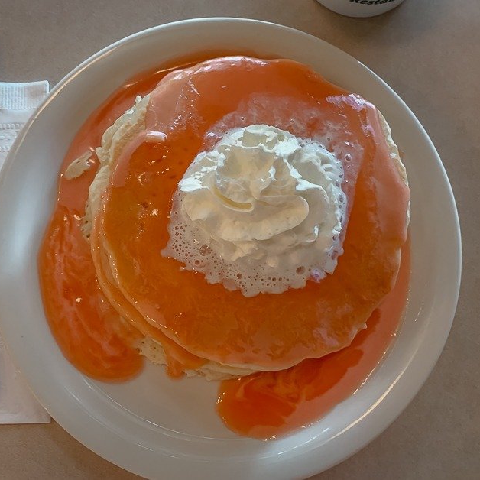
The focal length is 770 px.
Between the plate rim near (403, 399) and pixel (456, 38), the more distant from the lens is pixel (456, 38).
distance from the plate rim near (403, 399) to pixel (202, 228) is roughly 14.5 centimeters
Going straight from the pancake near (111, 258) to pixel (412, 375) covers 17.4 centimeters.
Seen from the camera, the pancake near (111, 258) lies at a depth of 39.8 centimeters.
